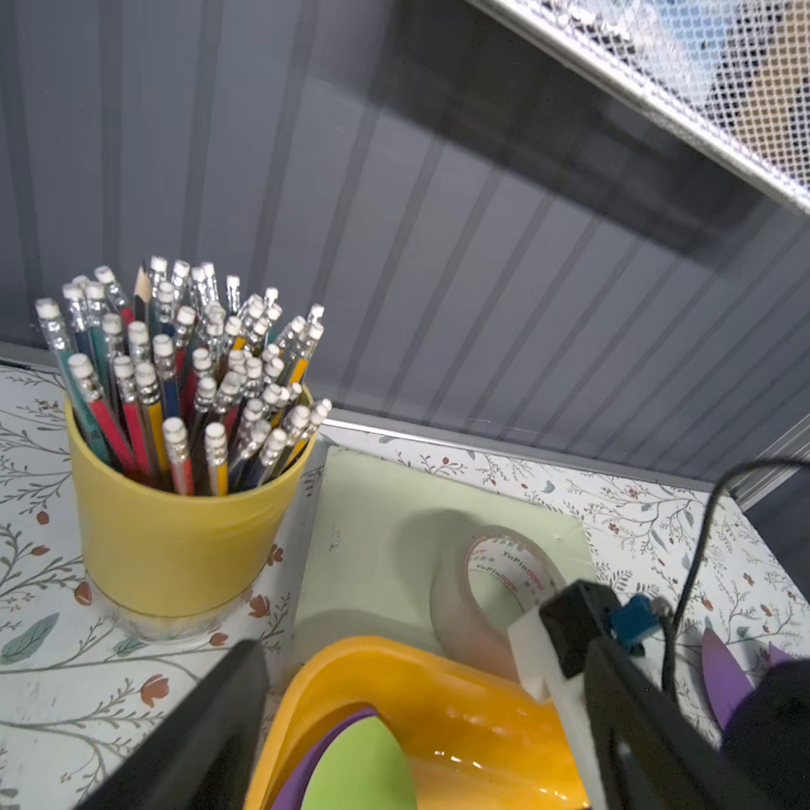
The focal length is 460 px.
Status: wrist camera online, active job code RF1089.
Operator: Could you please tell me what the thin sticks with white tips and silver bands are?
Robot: Pencils with erasers
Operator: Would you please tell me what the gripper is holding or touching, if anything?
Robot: The gripper doesn't appear to be holding anything.
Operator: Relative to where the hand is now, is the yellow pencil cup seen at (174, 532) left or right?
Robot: Left
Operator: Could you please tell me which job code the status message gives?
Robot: RF1089
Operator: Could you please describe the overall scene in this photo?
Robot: A table with a floral-patterned covering stands against a dark grey panelled wall, holding various items, including a yellow container full of pencils, a roll of tape on a pale green surface and an orange container. Dark, blurry gripper parts show at the bottom edge, along with a black cable at the right. A metal-edged mesh panel is visible at the top right.
